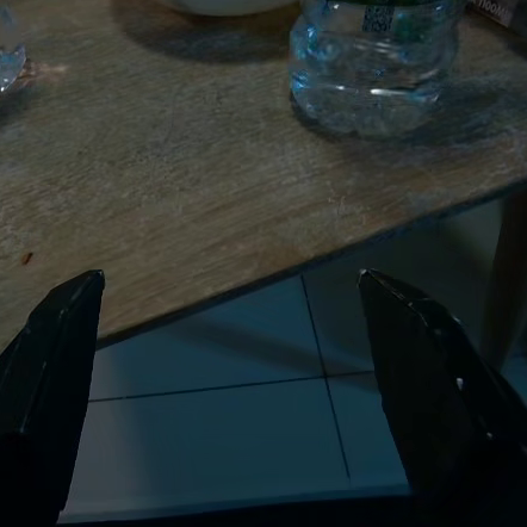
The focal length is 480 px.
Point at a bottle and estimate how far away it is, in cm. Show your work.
Position in the image: (373, 37)
Endpoints: (291, 45), (457, 45)
Span in the image = 457 − 291 = 166 px
True span ≈ 5.6 cm
Distance = focal length × true span / span in the image = 480 × 5.6 / 166 = 16.2 cm
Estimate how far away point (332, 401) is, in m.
0.75
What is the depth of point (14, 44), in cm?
21.2
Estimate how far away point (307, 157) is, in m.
0.18
